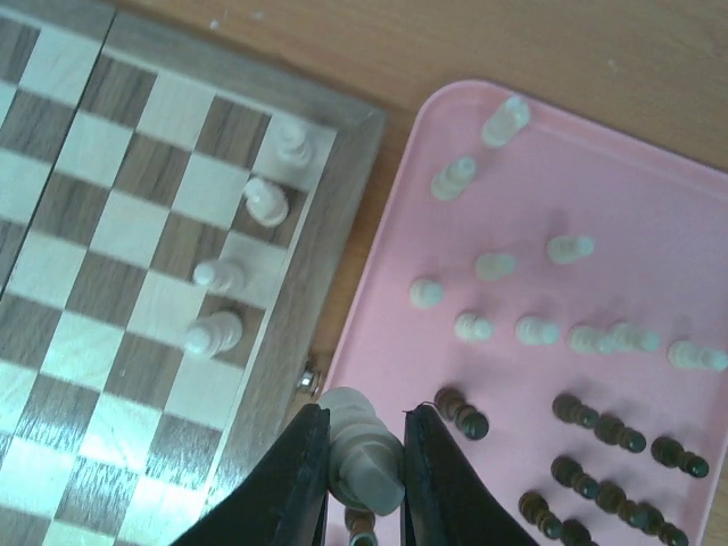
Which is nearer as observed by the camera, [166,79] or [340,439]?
[340,439]

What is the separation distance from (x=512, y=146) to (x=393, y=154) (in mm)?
69

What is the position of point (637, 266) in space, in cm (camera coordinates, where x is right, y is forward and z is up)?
(15.8, 25.7, 0.3)

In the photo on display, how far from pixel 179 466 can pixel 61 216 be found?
131 mm

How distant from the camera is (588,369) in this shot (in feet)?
0.824

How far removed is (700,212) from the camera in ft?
0.856

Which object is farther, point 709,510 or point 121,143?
point 709,510

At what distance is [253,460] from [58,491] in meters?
0.089

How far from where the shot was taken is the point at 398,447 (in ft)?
0.292

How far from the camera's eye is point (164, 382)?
211 mm

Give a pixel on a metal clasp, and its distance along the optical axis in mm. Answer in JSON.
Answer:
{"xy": [305, 377], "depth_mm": 224}

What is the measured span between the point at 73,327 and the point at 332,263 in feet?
0.413

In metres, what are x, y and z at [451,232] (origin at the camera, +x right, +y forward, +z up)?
(0.048, 0.249, 0.022)

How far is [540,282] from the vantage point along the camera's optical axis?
0.825 feet

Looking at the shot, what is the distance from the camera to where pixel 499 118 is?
0.747ft

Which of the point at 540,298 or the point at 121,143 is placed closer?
the point at 121,143

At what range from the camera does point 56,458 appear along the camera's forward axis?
0.671ft

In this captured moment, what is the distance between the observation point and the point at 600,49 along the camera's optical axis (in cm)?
26.4
